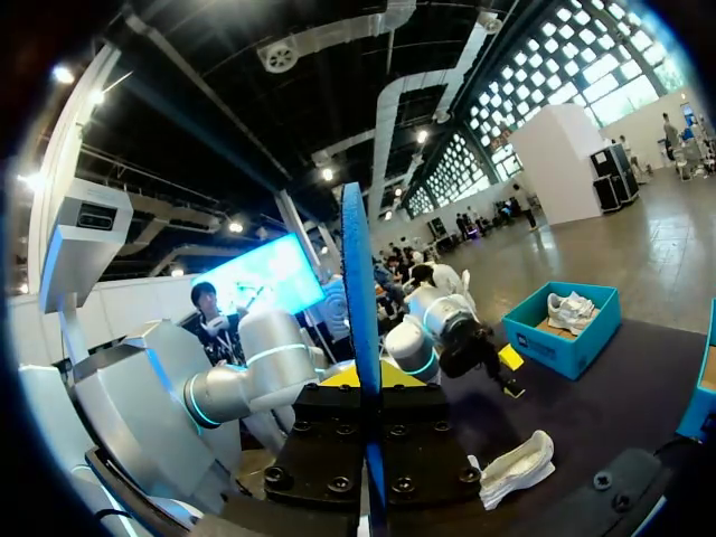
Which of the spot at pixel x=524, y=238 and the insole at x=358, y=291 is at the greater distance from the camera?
spot at pixel x=524, y=238
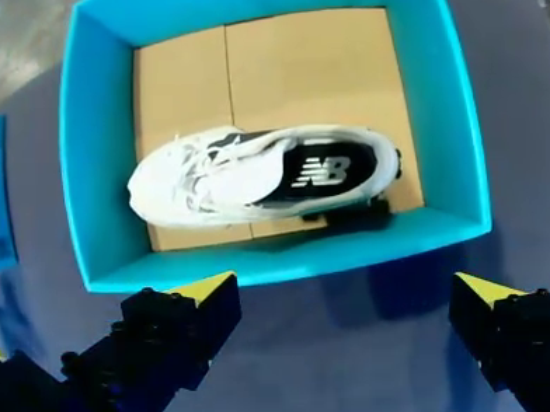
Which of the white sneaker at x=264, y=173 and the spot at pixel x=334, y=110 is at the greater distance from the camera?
spot at pixel x=334, y=110
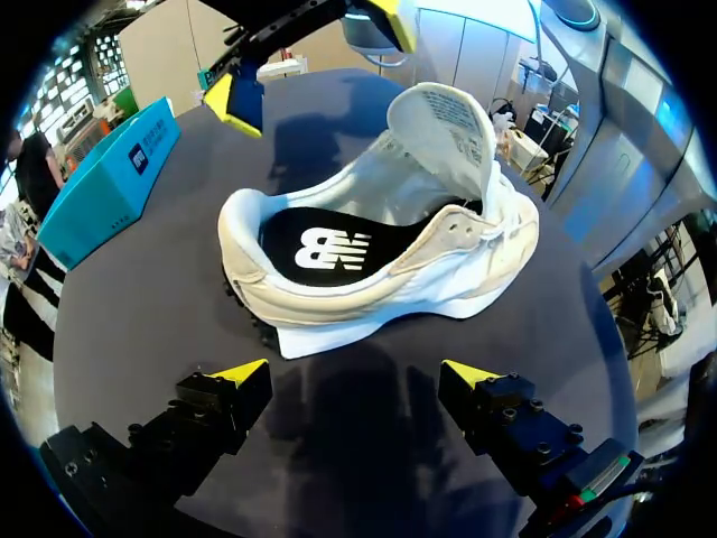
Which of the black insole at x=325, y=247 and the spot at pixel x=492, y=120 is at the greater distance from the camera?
spot at pixel x=492, y=120
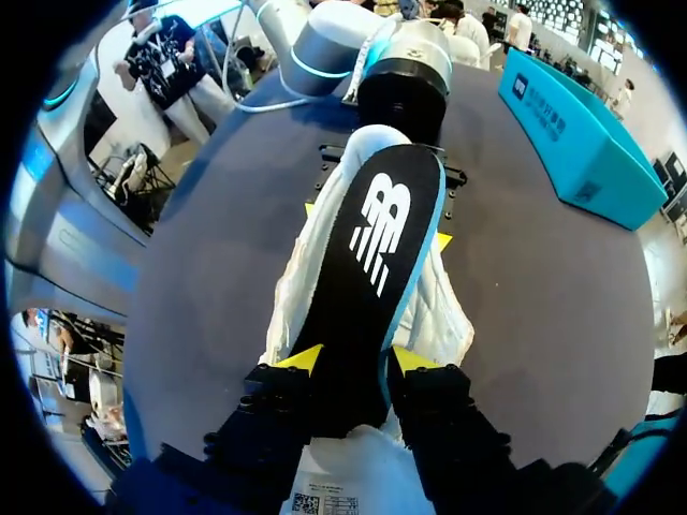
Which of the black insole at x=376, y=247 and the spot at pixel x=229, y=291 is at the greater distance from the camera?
spot at pixel x=229, y=291
